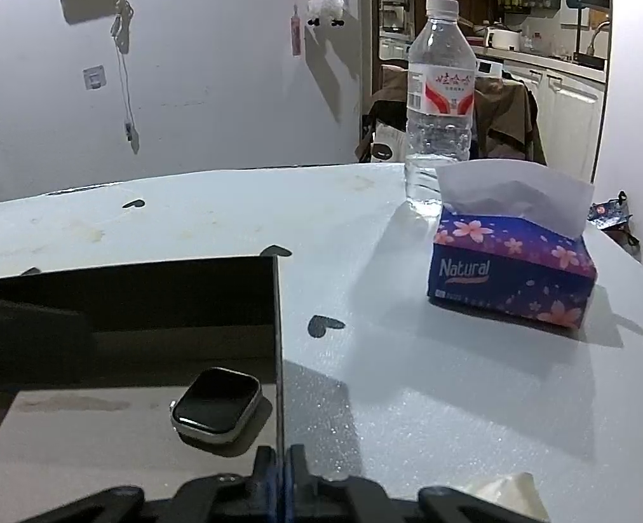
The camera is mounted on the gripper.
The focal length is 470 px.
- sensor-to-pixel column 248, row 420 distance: 9 inches
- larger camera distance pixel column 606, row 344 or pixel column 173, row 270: Pixel column 606, row 344
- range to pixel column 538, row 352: 11 inches
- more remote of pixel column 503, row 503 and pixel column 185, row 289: Pixel column 185, row 289
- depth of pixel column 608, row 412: 9 inches
